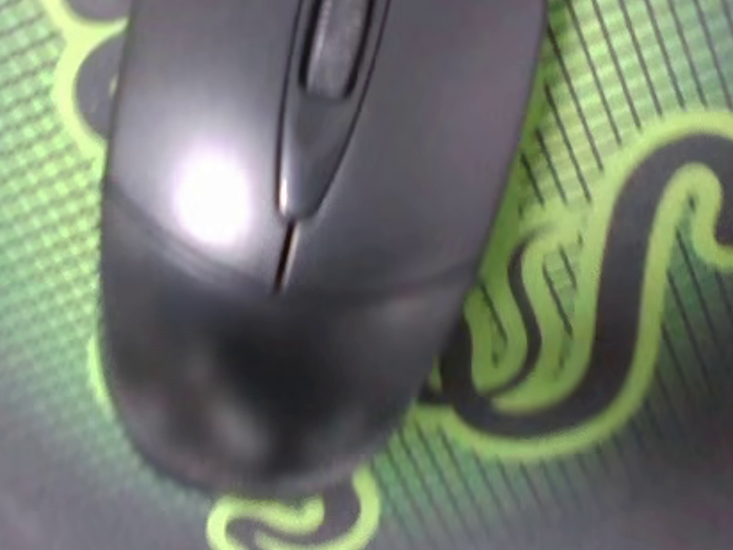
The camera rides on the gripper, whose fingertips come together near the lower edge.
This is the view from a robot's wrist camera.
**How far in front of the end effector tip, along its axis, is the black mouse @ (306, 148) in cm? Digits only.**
3.9

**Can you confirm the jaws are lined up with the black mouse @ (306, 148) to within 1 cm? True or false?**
false

